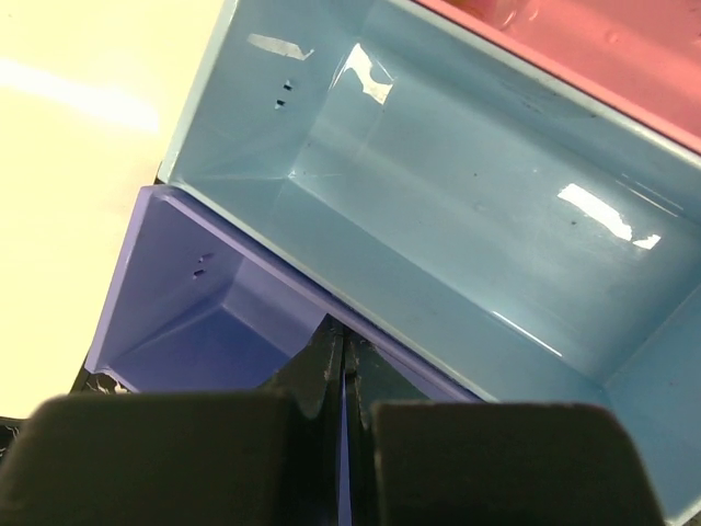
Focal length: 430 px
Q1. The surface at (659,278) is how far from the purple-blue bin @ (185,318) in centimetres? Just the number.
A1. 19.1

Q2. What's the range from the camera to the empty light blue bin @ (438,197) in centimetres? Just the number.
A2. 17.3

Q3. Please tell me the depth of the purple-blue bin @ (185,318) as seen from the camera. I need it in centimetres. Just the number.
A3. 19.1

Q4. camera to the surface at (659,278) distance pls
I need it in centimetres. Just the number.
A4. 15.4

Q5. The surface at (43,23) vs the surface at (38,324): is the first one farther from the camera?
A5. No

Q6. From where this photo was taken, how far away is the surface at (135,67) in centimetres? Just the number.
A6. 16.5

